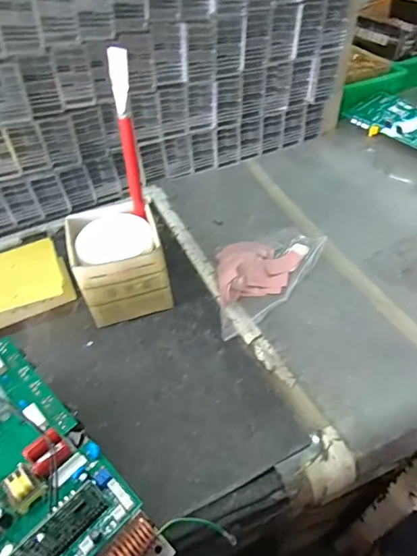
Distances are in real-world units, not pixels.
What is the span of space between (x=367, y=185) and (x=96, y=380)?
1.893 feet

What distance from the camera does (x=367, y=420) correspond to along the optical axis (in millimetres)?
422

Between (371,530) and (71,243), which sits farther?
(371,530)

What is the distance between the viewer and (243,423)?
1.409ft

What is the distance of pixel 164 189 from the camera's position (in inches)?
30.57

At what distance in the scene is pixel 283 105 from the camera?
0.77 m

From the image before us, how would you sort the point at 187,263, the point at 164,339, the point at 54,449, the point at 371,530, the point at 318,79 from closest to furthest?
the point at 54,449
the point at 164,339
the point at 187,263
the point at 371,530
the point at 318,79

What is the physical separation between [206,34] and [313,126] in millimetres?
327

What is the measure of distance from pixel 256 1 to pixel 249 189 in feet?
0.95

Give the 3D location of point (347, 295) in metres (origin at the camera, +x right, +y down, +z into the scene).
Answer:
(0.189, 0.023, 0.550)

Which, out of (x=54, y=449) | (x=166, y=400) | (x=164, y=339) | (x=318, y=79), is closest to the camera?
(x=54, y=449)

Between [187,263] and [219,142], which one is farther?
[219,142]

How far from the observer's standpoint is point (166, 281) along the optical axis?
0.52 metres

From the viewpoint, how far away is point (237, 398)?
45.2 cm

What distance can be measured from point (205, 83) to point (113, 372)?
49.1 centimetres

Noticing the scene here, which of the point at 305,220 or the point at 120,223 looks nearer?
the point at 120,223

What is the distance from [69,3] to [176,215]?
1.091 feet

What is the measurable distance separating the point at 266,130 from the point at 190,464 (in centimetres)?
63.4

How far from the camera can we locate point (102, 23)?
563 millimetres

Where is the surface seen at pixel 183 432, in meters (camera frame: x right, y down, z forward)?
(-0.027, 0.166, 0.436)

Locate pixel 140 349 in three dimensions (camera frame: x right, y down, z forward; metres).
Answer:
(-0.086, 0.091, 0.516)

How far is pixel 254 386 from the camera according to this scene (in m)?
0.46

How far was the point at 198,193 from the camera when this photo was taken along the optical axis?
759 millimetres
